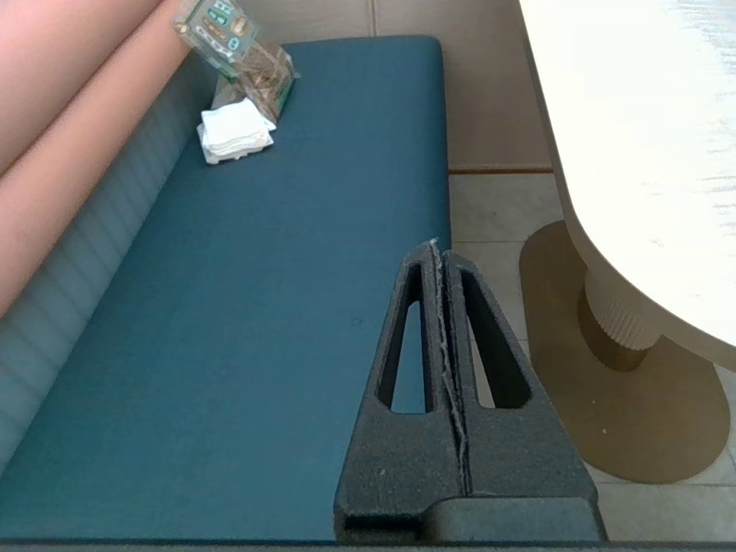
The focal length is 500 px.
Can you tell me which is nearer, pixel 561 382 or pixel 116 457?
pixel 116 457

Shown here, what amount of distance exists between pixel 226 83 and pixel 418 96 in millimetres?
373

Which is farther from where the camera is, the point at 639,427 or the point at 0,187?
the point at 639,427

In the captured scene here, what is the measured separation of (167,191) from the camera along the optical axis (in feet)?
2.690

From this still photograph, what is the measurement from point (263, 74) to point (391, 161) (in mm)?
344

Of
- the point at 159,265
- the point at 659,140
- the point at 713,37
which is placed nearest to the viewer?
the point at 659,140

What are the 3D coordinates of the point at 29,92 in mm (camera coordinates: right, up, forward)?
(-384, 208, 585)

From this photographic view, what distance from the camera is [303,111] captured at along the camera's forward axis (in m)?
0.945

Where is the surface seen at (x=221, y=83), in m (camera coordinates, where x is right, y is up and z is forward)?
(-0.285, 0.374, 0.991)

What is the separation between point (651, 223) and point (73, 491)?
1.894 feet

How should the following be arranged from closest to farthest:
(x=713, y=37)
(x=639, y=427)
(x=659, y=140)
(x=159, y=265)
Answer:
1. (x=659, y=140)
2. (x=713, y=37)
3. (x=159, y=265)
4. (x=639, y=427)

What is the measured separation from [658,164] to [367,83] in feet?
2.354

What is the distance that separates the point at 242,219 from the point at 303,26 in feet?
2.395

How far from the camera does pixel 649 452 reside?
2.928 feet

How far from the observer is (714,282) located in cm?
29.7

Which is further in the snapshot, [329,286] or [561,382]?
[561,382]

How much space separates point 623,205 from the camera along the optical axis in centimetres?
34.7

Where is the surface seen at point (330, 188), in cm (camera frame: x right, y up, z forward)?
(-5.8, 13.7, 78.8)

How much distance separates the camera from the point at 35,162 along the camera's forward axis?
58.6 centimetres

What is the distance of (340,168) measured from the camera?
0.819 metres

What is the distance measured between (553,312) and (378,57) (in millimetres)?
677

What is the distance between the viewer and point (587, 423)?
37.31 inches

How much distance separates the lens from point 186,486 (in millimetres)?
500
